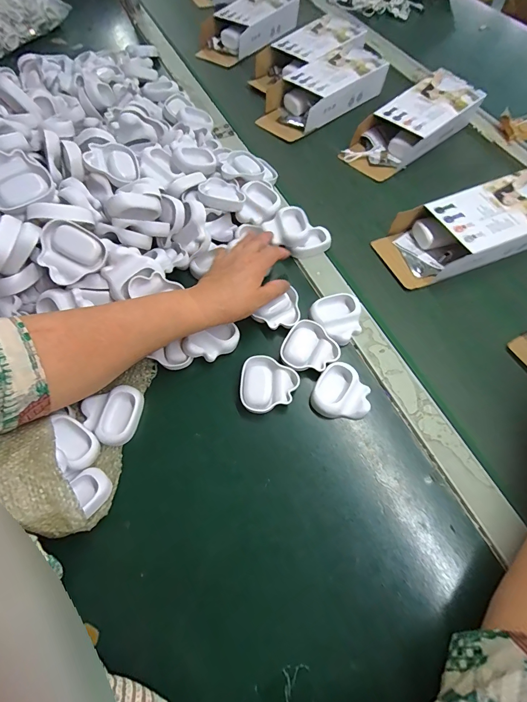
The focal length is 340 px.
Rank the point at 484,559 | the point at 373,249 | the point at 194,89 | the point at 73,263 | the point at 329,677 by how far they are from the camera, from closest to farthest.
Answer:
the point at 329,677 → the point at 484,559 → the point at 73,263 → the point at 373,249 → the point at 194,89

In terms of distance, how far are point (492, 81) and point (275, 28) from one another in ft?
2.074

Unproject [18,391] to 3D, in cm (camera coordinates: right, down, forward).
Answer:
(-20.4, 3.4, 28.1)

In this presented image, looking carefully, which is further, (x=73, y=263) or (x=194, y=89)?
(x=194, y=89)

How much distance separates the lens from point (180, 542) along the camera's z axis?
0.317 meters

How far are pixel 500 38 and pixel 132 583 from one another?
134.2 centimetres

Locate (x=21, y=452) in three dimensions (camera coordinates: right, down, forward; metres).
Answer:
(-0.212, 0.089, 0.296)

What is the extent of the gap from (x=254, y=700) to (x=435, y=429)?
283mm

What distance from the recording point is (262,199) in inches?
18.91

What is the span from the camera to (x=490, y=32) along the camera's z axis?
84.3 cm

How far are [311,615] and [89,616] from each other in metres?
0.189

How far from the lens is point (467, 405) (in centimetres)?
41.9

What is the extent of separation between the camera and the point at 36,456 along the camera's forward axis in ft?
0.967

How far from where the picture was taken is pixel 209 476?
1.121 ft

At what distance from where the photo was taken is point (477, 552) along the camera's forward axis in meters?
0.306

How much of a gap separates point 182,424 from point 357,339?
224 millimetres

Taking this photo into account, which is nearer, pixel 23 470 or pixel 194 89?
pixel 23 470

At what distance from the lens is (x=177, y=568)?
306 mm

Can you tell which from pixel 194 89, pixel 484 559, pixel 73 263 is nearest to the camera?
pixel 484 559

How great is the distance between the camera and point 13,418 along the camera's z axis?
0.287 m

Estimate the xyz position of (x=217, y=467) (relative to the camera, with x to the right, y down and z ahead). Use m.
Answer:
(-0.047, 0.119, 0.344)

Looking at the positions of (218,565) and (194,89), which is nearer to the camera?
(218,565)

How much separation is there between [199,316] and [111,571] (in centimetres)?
24.7
